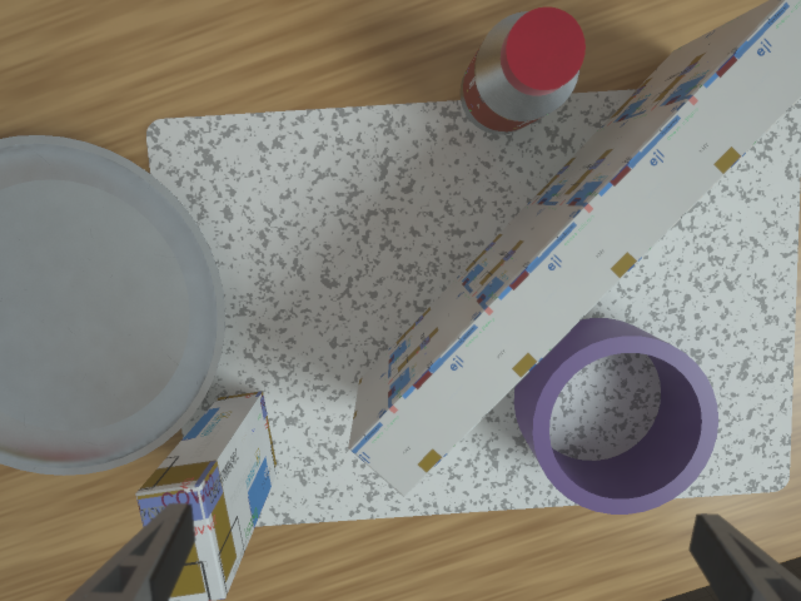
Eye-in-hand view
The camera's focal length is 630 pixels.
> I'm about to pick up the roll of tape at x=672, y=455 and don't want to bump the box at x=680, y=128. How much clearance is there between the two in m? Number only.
0.028
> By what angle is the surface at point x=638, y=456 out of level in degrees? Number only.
90
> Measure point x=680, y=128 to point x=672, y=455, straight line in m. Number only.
0.177
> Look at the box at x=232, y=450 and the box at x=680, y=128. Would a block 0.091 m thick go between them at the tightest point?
No.
